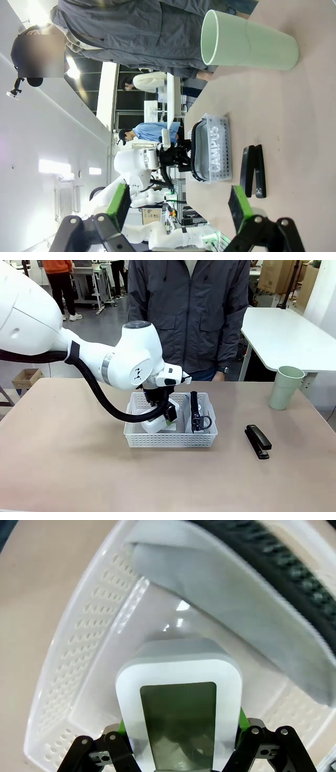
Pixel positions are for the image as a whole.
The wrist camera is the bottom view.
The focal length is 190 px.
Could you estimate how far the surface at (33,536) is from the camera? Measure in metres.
Around 0.161 m.

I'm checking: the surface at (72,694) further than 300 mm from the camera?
No.

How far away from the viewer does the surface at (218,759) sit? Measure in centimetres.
Around 9.5 cm.

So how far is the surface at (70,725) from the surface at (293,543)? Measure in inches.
Around 13.1 in.

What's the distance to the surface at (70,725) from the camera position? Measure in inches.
Around 7.5 in.

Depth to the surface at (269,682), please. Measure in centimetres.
Around 18.3 cm.

